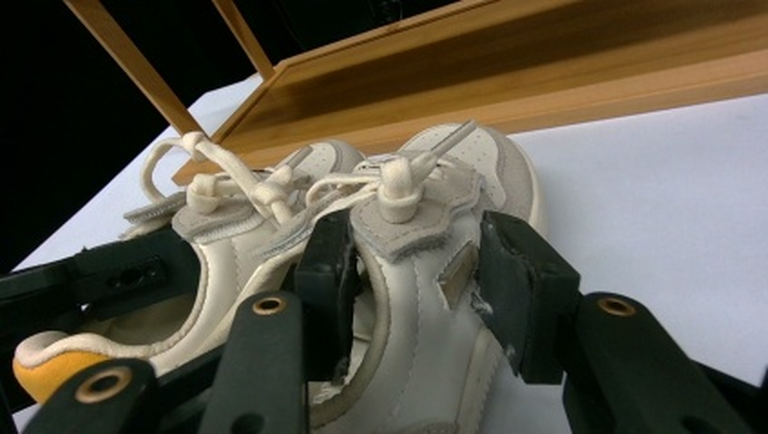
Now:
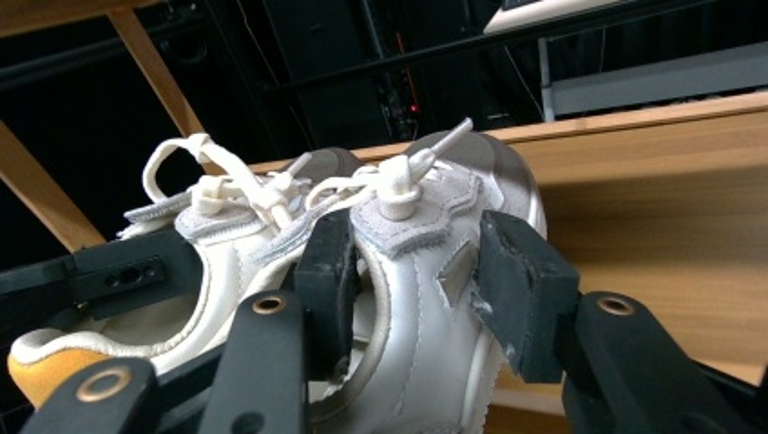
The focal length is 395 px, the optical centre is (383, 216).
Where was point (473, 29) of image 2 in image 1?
out of view
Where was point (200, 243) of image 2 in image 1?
moved
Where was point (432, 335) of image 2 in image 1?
moved
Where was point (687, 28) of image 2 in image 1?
out of view
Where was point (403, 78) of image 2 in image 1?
out of view
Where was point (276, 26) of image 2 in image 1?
out of view
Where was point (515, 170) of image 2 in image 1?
moved
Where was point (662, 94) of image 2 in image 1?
out of view
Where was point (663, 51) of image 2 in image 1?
out of view
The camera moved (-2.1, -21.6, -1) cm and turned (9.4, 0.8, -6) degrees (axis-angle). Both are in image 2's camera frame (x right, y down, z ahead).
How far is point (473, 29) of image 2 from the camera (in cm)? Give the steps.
Match in image 1: out of view, so can't triangulate
Depth: about 167.5 cm
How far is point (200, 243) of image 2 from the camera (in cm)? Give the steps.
Match in image 1: it moved, so can't triangulate
Depth: about 13.0 cm
